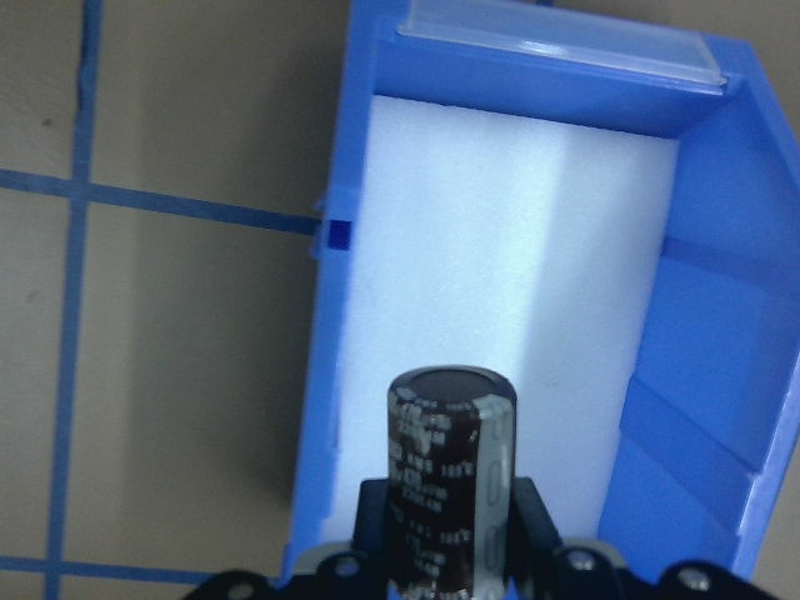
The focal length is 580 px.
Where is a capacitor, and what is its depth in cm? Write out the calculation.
Pixel: (451, 413)
Opposite edges: (389, 482), (510, 483)
Size in the image = √((510 - 389)² + (483 - 482)²) = 121 px
Actual size ≈ 2.8 cm
Depth = focal length · actual size / size in the image = 580 · 2.8 / 121 = 13.4 cm
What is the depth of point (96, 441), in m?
0.35
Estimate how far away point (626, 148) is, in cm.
32.9
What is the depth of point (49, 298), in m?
0.33
